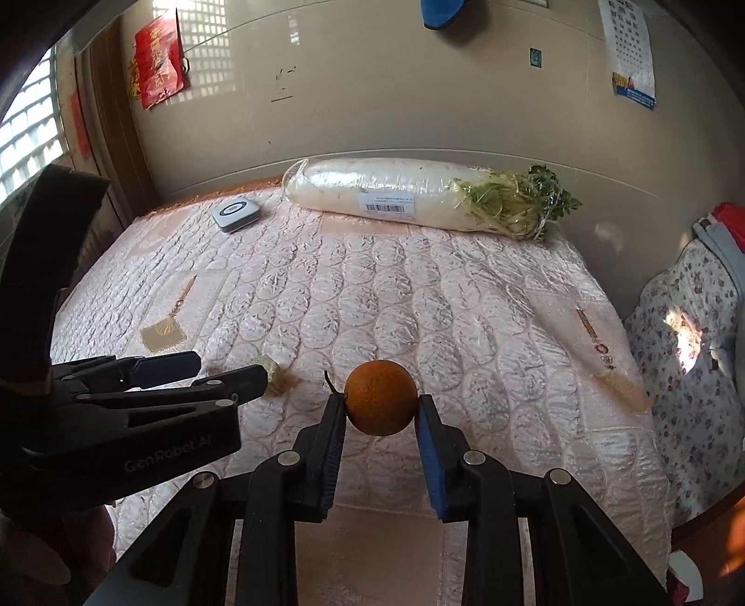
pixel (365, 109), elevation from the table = 9.5 cm.
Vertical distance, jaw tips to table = 3.2 cm.
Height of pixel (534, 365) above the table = 0.0 cm.
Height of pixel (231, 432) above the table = 6.7 cm.
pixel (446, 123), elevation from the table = 5.5 cm.
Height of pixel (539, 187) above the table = 6.3 cm.
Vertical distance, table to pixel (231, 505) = 7.9 cm.
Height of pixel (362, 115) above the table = 8.2 cm.
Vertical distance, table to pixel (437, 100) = 11.2 cm.
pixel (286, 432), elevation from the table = 0.0 cm.
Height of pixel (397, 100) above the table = 11.2 cm.
